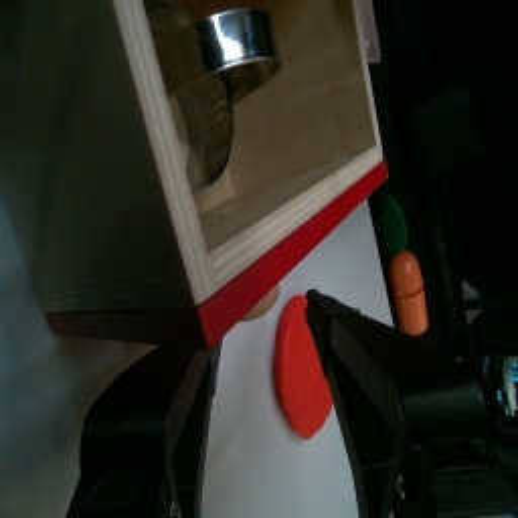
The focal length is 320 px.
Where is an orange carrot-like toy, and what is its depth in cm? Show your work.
Pixel: (409, 286)
Edges: (390, 266), (416, 262)
Apparent span = √((416 - 390)² + (266 - 262)²) = 26 px
True span ≈ 2.7 cm
Depth = focal length × true span / apparent span = 320 × 2.7 / 26 = 33.2 cm
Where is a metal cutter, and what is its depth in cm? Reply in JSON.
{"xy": [241, 39], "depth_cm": 9.6}
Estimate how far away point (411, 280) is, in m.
0.332
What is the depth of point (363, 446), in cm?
10.4
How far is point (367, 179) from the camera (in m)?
0.108
